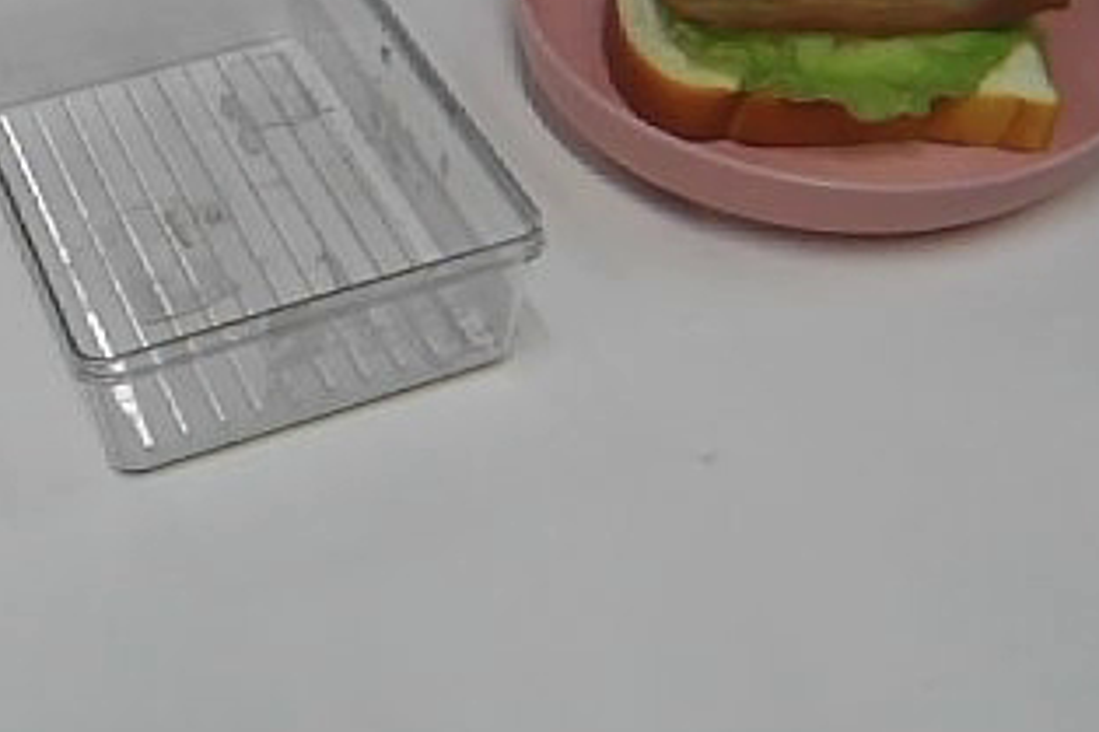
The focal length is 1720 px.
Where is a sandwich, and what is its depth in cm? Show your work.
Position in the image: (820, 19)
Edge pixels: (610, 14), (1034, 20)
Apparent size = √((1034 − 610)² + (20 − 14)²) = 424 px
Actual size ≈ 13.1 cm
Distance = focal length × actual size ÷ apparent size = 1720 × 13.1 ÷ 424 = 53.1 cm
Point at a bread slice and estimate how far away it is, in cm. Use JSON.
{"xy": [670, 89], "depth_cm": 54.6}
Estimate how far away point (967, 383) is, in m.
0.490
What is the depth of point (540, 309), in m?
0.514
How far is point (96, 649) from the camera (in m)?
0.437
